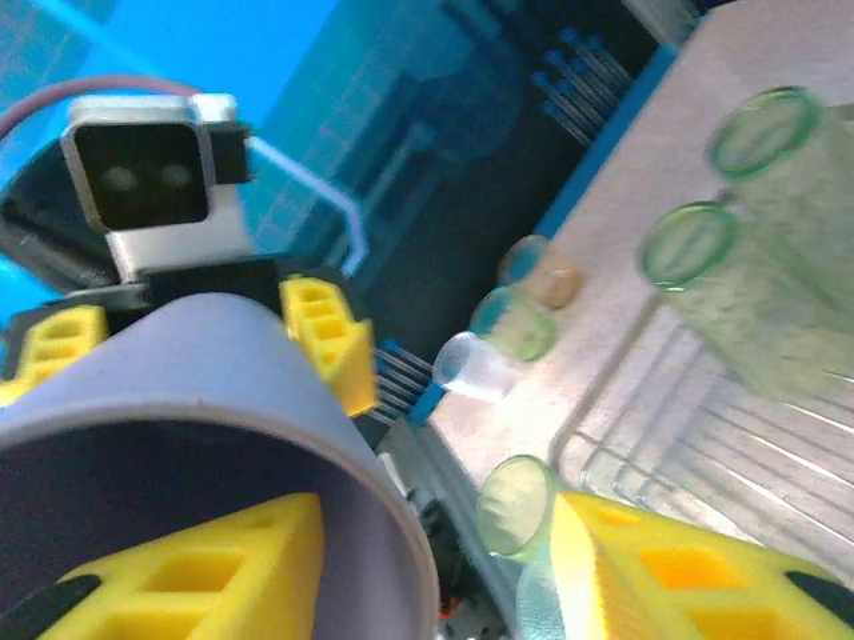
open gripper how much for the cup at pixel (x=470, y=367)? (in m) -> about 0.070 m
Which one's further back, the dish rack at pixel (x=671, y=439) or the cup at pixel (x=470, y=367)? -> the cup
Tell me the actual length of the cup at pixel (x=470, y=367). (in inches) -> about 3.9 in
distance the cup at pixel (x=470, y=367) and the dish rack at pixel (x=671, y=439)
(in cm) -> about 24.7 cm
